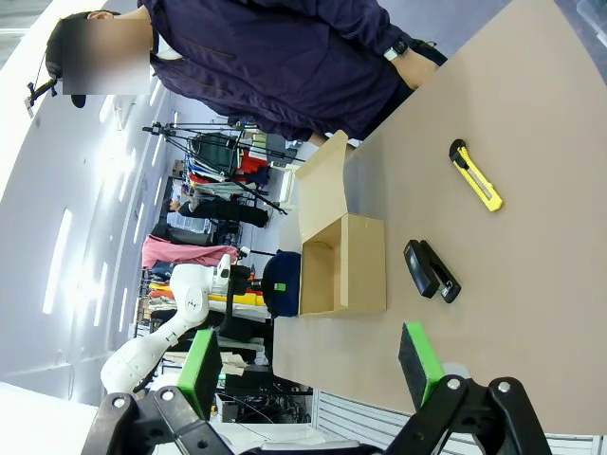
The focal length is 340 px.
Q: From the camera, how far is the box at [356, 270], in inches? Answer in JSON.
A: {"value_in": 24.3}
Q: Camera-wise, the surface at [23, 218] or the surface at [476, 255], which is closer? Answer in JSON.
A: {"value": "surface at [476, 255]"}
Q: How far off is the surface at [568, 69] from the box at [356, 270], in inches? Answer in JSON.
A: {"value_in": 18.9}
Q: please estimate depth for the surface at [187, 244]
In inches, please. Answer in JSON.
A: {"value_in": 93.0}
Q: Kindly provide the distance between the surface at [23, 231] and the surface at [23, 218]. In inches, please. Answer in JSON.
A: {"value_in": 4.5}
